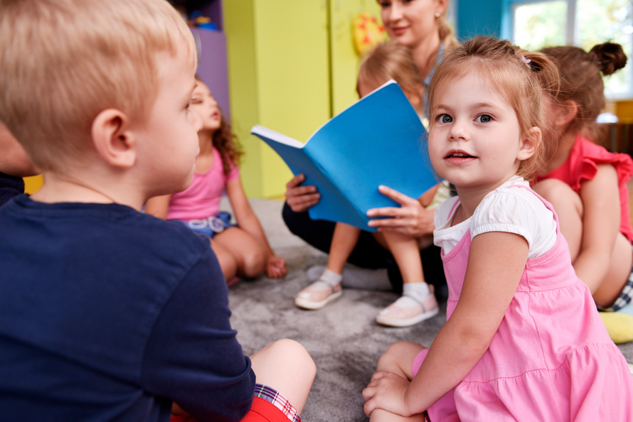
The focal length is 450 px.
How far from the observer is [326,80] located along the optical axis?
10.3 ft

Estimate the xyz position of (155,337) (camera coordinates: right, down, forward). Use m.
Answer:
(-0.13, 0.11, 0.38)

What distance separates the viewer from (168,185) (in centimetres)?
47

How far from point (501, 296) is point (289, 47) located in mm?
2558

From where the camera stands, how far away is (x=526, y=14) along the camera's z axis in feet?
16.2

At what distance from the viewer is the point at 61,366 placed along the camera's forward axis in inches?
14.0

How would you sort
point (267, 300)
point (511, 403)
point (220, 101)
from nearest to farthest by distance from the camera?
point (511, 403)
point (267, 300)
point (220, 101)

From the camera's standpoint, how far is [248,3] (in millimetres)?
2556

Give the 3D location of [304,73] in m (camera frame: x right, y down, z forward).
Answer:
(-0.08, -0.90, 2.94)

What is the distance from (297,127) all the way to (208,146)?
153cm

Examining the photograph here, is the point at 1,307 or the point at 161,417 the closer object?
the point at 1,307

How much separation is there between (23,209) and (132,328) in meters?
0.15

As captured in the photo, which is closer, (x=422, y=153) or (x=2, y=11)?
(x=2, y=11)

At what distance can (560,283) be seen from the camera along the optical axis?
0.56 meters

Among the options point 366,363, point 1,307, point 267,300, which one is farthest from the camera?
point 267,300

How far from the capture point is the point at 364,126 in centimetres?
93

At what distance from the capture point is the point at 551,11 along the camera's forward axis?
4.86 metres

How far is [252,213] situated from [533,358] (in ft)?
3.70

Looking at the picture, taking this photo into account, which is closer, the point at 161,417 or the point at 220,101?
the point at 161,417

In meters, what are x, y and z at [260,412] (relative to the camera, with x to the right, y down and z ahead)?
(-0.06, 0.23, 0.52)

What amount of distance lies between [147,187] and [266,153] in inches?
94.8

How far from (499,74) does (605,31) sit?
5.21 metres

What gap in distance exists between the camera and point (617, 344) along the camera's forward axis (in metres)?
0.90
